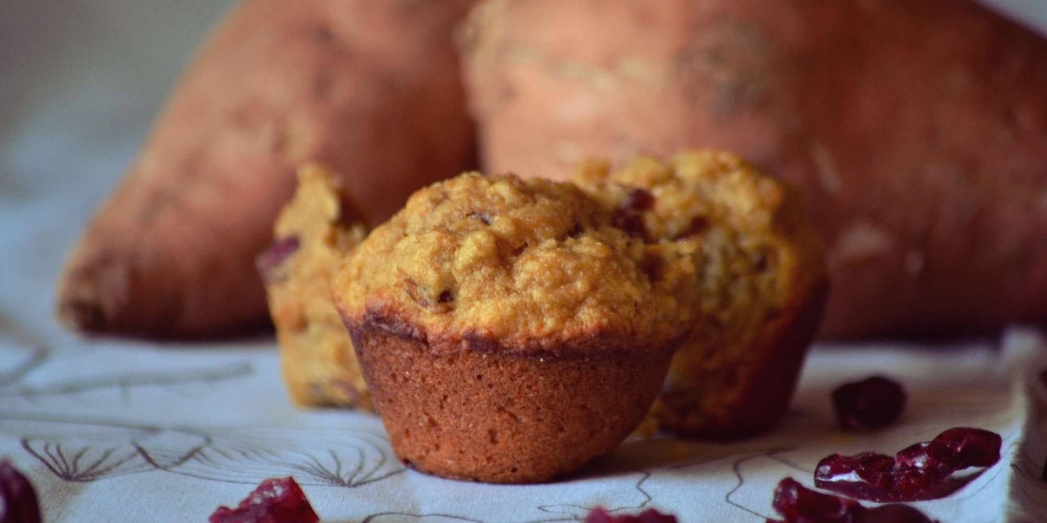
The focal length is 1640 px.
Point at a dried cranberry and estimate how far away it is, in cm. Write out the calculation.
Position in the image: (909, 467)
Edges: (814, 484), (999, 448)
Apparent size = sqrt((999 - 814)^2 + (484 - 448)^2) = 188 px
Real size ≈ 2.5 cm
Depth = focal length * real size / apparent size = 1640 * 2.5 / 188 = 21.8 cm
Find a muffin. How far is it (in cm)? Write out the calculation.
Position in the image: (510, 326)
Edges: (346, 326), (692, 323)
Apparent size = sqrt((692 - 346)^2 + (326 - 323)^2) = 346 px
Real size ≈ 4.7 cm
Depth = focal length * real size / apparent size = 1640 * 4.7 / 346 = 22.3 cm
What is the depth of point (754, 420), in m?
0.254
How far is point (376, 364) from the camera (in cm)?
22.6
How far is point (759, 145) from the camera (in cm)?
32.6
